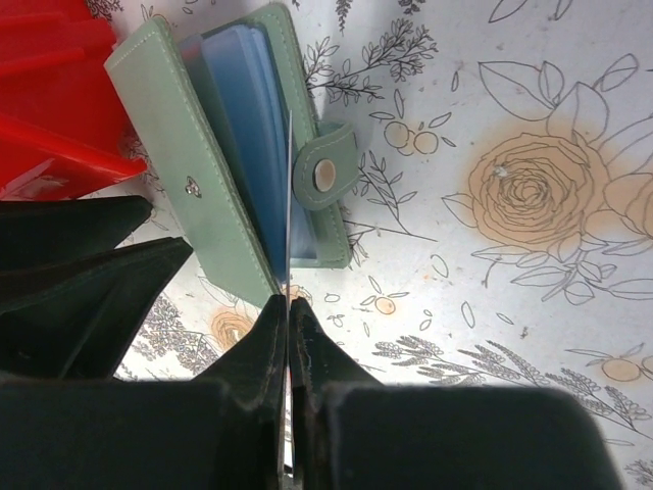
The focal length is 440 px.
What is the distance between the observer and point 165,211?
22.6 centimetres

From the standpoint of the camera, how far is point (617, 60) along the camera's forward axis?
0.411 feet

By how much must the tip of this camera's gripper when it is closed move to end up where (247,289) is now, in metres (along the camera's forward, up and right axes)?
(0.022, 0.003, -0.018)

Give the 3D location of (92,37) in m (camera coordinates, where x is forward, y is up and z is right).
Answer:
(0.175, 0.086, -0.097)

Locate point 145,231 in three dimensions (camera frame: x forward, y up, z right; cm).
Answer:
(24.1, 0.8, -10.2)

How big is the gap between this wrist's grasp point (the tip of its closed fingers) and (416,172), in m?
0.066

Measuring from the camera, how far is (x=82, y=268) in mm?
166

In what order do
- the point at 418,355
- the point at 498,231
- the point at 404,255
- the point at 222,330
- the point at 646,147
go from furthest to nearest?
the point at 222,330
the point at 418,355
the point at 404,255
the point at 498,231
the point at 646,147

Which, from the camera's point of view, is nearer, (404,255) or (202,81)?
(202,81)

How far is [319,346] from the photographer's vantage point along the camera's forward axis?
97mm

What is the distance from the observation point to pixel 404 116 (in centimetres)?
15.5

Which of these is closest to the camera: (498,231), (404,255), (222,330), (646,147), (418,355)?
(646,147)

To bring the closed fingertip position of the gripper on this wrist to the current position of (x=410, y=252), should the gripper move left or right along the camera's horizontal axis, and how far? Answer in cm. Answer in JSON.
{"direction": "right", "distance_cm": 4.6}

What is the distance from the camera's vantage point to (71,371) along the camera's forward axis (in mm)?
178

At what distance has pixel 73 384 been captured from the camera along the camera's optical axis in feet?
0.107

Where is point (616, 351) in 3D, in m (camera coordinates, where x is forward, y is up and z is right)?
(0.167, -0.039, 0.105)

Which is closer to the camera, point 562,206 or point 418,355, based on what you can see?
point 562,206

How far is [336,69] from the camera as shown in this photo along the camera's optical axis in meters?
0.155

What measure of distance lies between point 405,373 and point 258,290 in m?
0.092

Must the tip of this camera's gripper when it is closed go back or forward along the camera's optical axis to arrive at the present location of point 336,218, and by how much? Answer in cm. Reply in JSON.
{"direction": "forward", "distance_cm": 3.0}

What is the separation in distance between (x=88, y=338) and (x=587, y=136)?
0.652 ft

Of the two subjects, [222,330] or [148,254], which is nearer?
[148,254]

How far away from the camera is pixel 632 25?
0.121 metres

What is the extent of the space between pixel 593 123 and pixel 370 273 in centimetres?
9.6

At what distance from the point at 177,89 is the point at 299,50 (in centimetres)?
4.7

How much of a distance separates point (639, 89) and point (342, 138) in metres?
0.084

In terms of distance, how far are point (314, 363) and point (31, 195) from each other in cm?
19.0
